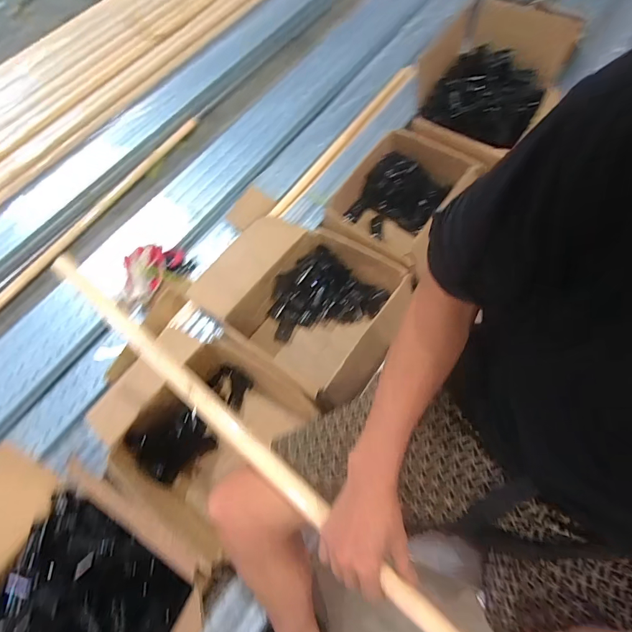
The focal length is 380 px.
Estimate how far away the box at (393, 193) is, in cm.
98.6
